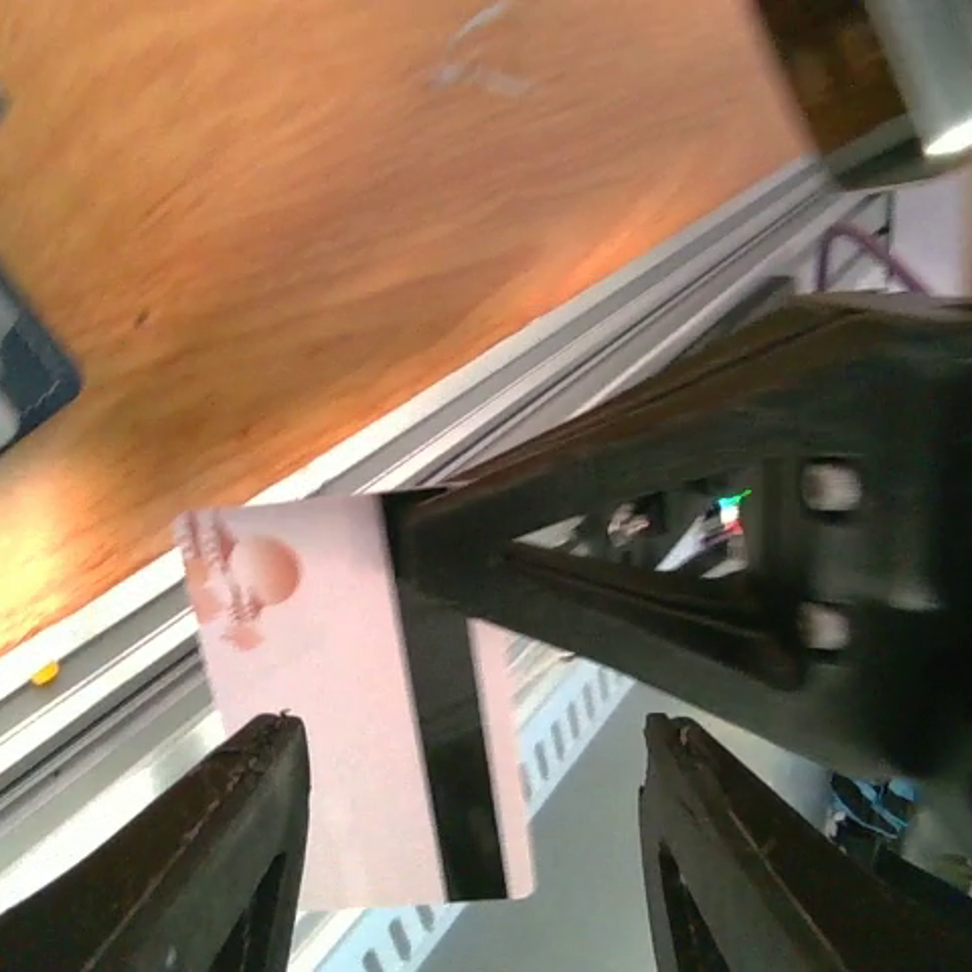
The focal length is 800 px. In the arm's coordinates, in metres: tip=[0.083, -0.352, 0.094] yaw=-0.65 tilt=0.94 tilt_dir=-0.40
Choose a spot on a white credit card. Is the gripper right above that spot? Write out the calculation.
White credit card: pixel (397, 683)
Going straight down, the gripper lands at: (87, 582)
Gap right in the picture ≈ 0.024 m
Gap up in the picture ≈ -0.012 m
Picture right, in the arm's axes = (cos(yaw), sin(yaw)) = (cos(-0.65), sin(-0.65)) = (0.796, -0.605)
Picture up, in the arm's axes = (-sin(yaw), cos(yaw)) = (0.605, 0.796)
Move = gap right * picture right + gap up * picture up = 0.024 * (0.796, -0.605) + (-0.012) * (0.605, 0.796) = (0.012, -0.024) m
Target = tip + move = (0.083, -0.352) + (0.012, -0.024) = (0.095, -0.376) m
Distance to move = sqrt(0.012^2 + (-0.024)^2) = 0.027 m
Lined up (within 0.02 m)? 0.027 >= 0.02, so no
